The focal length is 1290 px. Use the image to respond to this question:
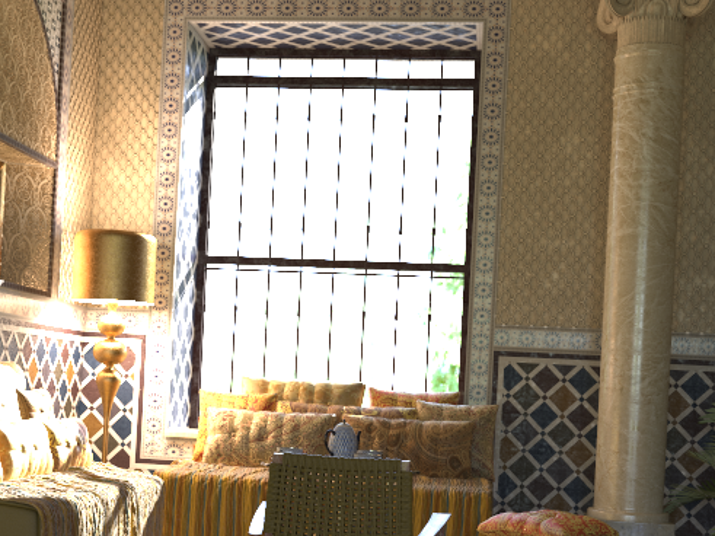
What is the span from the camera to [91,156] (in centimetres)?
1241

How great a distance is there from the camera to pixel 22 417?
9.43 m

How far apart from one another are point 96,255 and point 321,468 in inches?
242

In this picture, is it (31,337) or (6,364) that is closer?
(6,364)

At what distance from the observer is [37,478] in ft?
28.3

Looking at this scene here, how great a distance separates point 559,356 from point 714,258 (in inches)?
63.5

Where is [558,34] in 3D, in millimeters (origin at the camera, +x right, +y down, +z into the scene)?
(1830, -2125, 12165)

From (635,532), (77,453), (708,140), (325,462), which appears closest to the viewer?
(325,462)

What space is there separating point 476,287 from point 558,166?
1324 millimetres

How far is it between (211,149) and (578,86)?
378cm

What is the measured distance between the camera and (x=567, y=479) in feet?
38.5

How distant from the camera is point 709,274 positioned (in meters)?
11.8

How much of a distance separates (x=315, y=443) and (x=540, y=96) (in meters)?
3.81

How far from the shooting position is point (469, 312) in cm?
1198

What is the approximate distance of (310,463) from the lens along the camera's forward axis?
557 centimetres

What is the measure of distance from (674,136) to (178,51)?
470 cm

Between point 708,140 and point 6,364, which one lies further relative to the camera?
point 708,140

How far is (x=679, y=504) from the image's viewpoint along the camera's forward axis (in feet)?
36.1

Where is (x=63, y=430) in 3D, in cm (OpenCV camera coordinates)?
(-221, 122, 953)

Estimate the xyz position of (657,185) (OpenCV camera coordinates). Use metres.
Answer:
(2.49, -0.67, 11.01)

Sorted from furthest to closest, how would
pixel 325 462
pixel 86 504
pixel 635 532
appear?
pixel 635 532 > pixel 86 504 > pixel 325 462

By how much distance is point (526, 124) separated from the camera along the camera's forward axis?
1211 centimetres

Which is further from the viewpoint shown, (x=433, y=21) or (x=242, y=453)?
(x=433, y=21)
